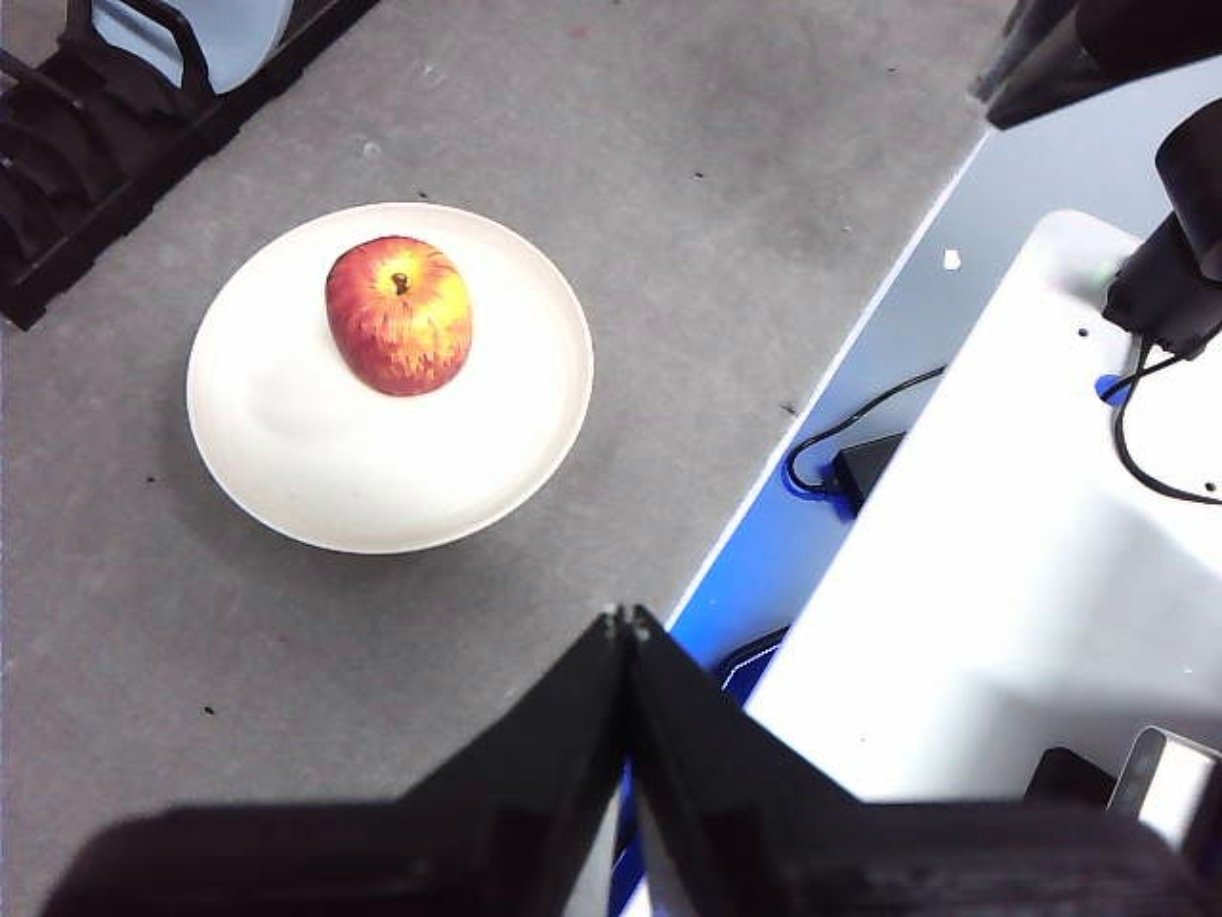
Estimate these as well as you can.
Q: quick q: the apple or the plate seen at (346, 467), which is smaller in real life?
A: The apple
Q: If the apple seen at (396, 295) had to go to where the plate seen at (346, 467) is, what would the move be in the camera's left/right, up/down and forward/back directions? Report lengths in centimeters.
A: Left 3.3 cm, then down 8.1 cm, then forward 2.9 cm
